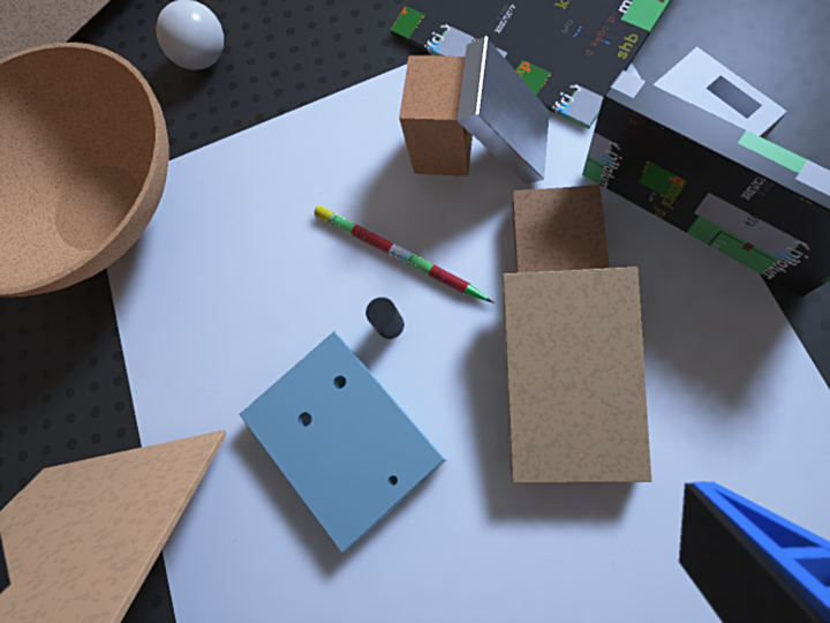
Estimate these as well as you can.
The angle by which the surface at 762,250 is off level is 90°.
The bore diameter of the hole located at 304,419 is 0.8 cm.
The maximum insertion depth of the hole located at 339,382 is 1.1 cm.
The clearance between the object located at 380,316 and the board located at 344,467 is 1.8 cm.
